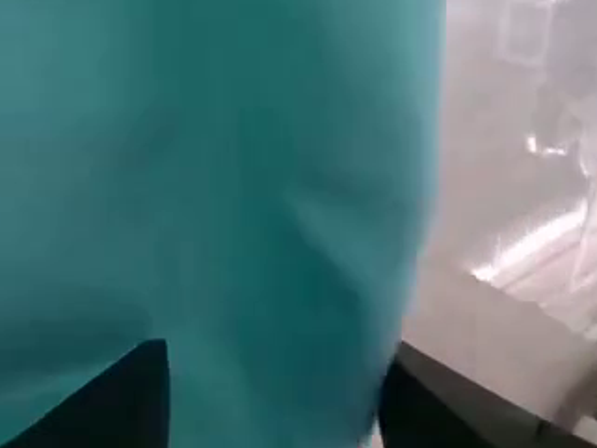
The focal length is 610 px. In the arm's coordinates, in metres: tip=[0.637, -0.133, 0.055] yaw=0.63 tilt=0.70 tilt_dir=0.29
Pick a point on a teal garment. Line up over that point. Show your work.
Teal garment: pixel (8, 151)
Where the gripper would land: (193, 310)
Error right in the picture ≈ -0.028 m
Error up in the picture ≈ 0.038 m
Picture right, in the arm's axes = (cos(yaw), sin(yaw)) = (cos(0.63), sin(0.63)) = (0.808, 0.589)
Picture up, in the arm's axes = (-sin(yaw), cos(yaw)) = (-0.589, 0.808)
Move = error right × picture right + error up × picture up = -0.028 × (0.808, 0.589) + 0.038 × (-0.589, 0.808) = (-0.045, 0.014) m
Goal = tip + move = (0.637, -0.133) + (-0.045, 0.014) = (0.592, -0.119) m
Length of the move = √((-0.045)² + 0.014²) = 0.047 m
Already lined up (within 0.02 m)? 0.047 ≥ 0.02, so no
